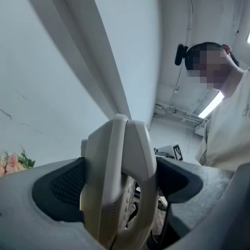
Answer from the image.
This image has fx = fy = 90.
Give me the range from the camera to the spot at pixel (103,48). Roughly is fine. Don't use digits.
Thirty-four centimetres.

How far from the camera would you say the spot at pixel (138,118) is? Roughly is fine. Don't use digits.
One hundred twenty-nine centimetres.

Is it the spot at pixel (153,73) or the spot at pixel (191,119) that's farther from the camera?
The spot at pixel (191,119).

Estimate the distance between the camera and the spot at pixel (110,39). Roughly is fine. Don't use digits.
Twenty-nine centimetres.

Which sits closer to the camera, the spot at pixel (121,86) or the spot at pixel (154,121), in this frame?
The spot at pixel (121,86).

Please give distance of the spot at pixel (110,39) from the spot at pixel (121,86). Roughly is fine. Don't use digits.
Thirty-one centimetres.

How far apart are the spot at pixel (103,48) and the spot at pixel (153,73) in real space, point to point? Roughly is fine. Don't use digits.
One hundred seventeen centimetres.

